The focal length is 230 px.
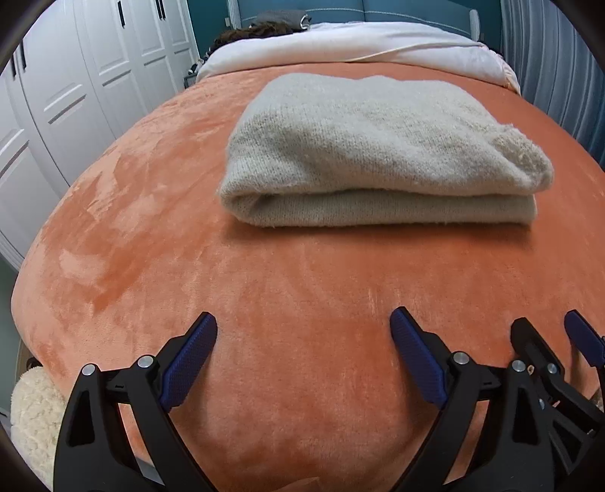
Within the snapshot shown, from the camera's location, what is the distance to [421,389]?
0.069m

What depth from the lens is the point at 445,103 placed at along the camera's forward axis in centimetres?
15.7

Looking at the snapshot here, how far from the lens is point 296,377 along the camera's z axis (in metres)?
0.101

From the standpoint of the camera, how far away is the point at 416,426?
77mm

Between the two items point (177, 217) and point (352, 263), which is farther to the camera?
point (177, 217)

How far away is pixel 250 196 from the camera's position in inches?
5.58

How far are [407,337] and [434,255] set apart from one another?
0.064 meters

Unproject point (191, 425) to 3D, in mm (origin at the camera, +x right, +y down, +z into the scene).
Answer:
(-58, 93, 85)

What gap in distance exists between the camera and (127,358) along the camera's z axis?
0.107 meters

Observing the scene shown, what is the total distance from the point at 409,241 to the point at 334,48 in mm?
930

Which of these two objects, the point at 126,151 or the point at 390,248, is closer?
the point at 390,248

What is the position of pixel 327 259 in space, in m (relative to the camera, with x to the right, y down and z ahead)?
(0.015, 0.007, 0.138)

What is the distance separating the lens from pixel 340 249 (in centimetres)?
14.0

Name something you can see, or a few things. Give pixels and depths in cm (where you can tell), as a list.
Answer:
- white blanket (340,45)
- teal headboard (378,11)
- cream fleecy fabric (33,413)
- folded grey knit garment (378,151): 11.5 cm
- bed (264,302): 12.6 cm

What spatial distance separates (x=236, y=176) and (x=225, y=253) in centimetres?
5.1

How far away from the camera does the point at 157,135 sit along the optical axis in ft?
1.114

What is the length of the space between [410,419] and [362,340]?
5.0 cm

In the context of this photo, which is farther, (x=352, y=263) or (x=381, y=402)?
(x=352, y=263)
